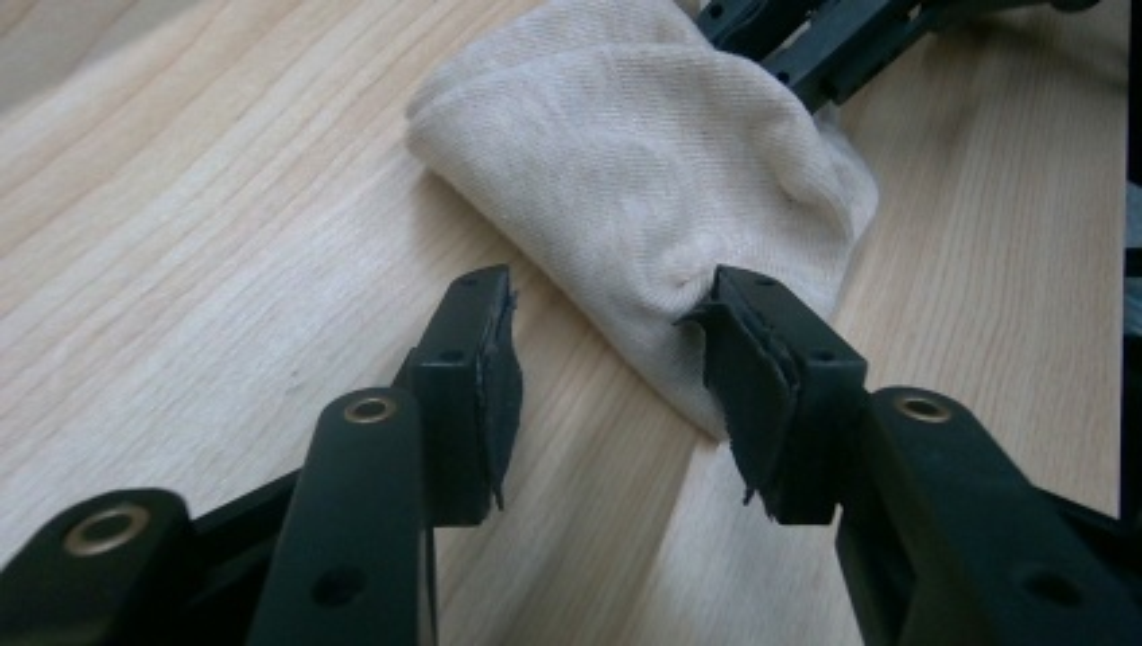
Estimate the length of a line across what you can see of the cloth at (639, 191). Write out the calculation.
Actual span ≈ 5.3 cm
Edges: (554, 279), (761, 67)
Span in pixels = sqrt((761 - 554)^2 + (279 - 67)^2) = 296 px
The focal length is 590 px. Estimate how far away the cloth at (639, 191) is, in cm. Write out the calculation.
Depth = focal length * actual span / span in pixels = 590 * 5.3 / 296 = 10.6 cm
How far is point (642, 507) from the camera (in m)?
0.104
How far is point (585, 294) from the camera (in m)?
0.101
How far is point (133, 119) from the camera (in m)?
0.120
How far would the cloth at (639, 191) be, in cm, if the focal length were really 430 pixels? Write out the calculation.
Depth = focal length * actual span / span in pixels = 430 * 5.3 / 296 = 7.7 cm
